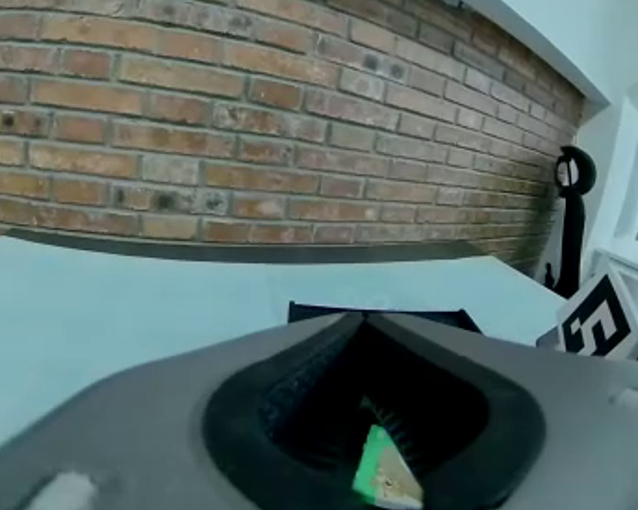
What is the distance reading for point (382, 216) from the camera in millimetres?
693

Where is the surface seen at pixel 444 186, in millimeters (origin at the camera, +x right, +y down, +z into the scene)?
(351, -183, 719)

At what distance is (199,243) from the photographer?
0.575 m

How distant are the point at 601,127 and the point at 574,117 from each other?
137mm

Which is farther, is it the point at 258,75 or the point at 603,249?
the point at 603,249

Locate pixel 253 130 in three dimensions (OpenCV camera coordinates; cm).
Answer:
(-13.2, -23.3, 50.0)

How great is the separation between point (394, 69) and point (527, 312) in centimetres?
61.1

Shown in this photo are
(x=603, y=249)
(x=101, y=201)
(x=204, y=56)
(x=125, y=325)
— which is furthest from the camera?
(x=603, y=249)

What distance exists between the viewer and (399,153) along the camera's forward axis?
622 mm

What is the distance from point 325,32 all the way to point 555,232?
1.316 meters

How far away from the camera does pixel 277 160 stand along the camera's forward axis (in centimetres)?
54.2

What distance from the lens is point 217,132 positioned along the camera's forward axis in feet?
1.581

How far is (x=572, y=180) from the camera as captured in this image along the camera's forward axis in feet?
2.424

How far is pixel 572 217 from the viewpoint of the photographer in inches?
26.43

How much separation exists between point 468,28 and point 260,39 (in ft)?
1.799

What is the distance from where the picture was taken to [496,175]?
30.56 inches

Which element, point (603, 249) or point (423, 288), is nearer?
point (423, 288)

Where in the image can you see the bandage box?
[386,468]
